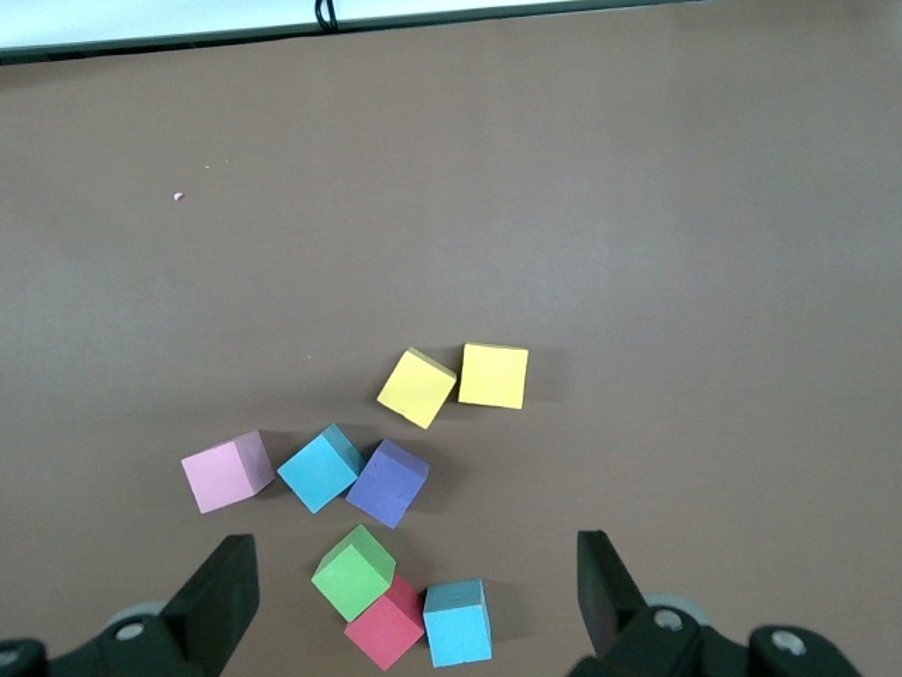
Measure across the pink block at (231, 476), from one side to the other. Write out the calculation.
True size ~ 5.9 cm
Opposite edges: (219, 445), (240, 499)
Apparent size = sqrt((240 - 219)**2 + (499 - 445)**2) = 58 px
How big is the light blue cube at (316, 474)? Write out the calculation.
True size ~ 7.4 cm
Opposite edges: (295, 491), (352, 446)
Apparent size = sqrt((352 - 295)**2 + (491 - 446)**2) = 73 px
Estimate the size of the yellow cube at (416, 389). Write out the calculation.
True size ~ 6.2 cm
Opposite edges: (402, 414), (433, 361)
Apparent size = sqrt((433 - 402)**2 + (414 - 361)**2) = 61 px
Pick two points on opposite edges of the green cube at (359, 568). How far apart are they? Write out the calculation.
True size ~ 7.5 cm
Opposite edges: (327, 598), (382, 548)
Apparent size = sqrt((382 - 327)**2 + (598 - 548)**2) = 74 px
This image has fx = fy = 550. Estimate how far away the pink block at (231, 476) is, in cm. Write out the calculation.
Depth = focal length * true size / apparent size = 550 * 5.9 / 58 = 55.9 cm
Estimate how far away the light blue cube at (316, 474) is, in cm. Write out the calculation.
Depth = focal length * true size / apparent size = 550 * 7.4 / 73 = 55.8 cm
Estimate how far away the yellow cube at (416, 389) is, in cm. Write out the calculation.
Depth = focal length * true size / apparent size = 550 * 6.2 / 61 = 55.9 cm
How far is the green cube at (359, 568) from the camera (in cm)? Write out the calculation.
Depth = focal length * true size / apparent size = 550 * 7.5 / 74 = 55.7 cm
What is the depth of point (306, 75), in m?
0.599
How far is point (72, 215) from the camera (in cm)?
61.0
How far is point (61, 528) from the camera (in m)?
0.621
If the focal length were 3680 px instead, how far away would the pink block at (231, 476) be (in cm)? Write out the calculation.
Depth = focal length * true size / apparent size = 3680 * 5.9 / 58 = 374.3 cm
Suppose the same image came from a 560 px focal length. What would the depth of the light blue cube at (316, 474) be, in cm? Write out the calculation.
Depth = focal length * true size / apparent size = 560 * 7.4 / 73 = 56.8 cm
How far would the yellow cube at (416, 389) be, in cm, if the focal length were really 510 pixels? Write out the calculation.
Depth = focal length * true size / apparent size = 510 * 6.2 / 61 = 51.8 cm
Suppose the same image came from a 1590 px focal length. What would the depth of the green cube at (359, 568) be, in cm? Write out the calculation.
Depth = focal length * true size / apparent size = 1590 * 7.5 / 74 = 161.1 cm
